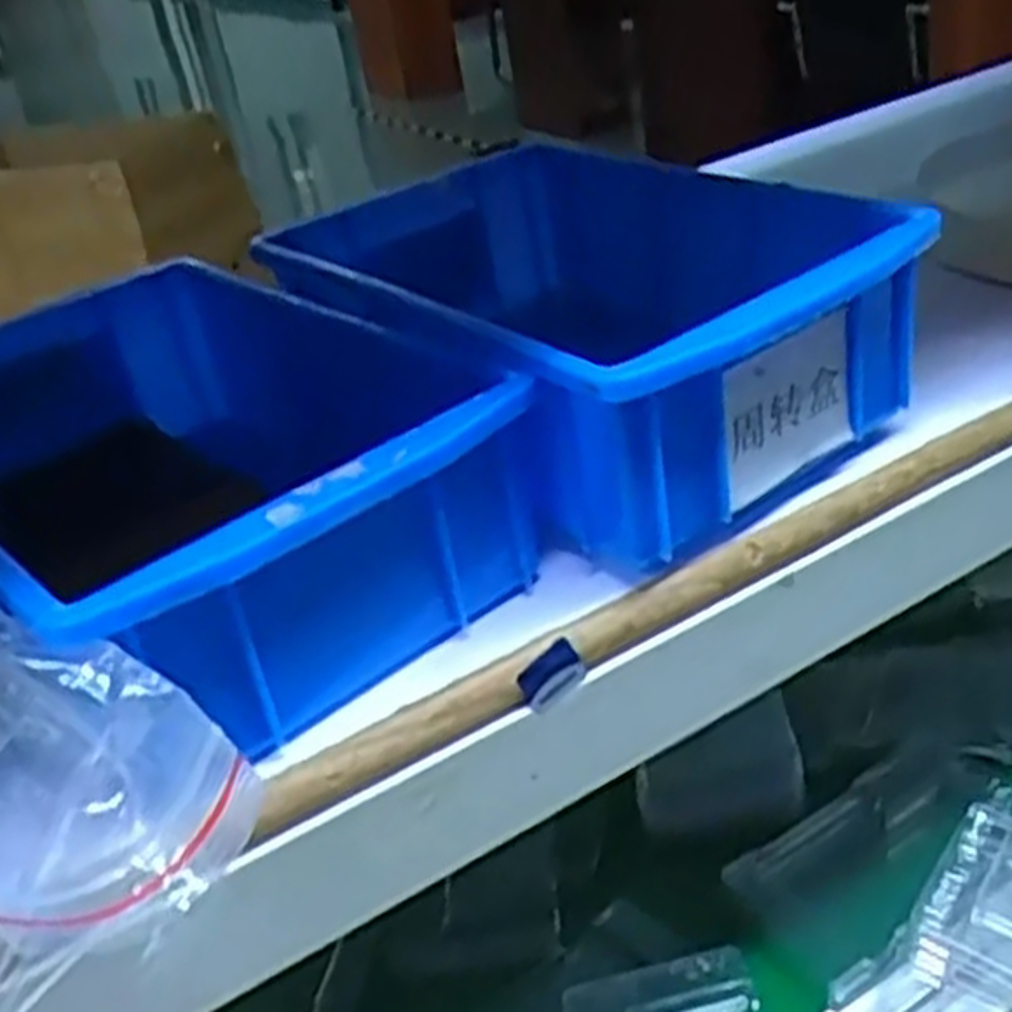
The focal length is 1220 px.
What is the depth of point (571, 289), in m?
0.372
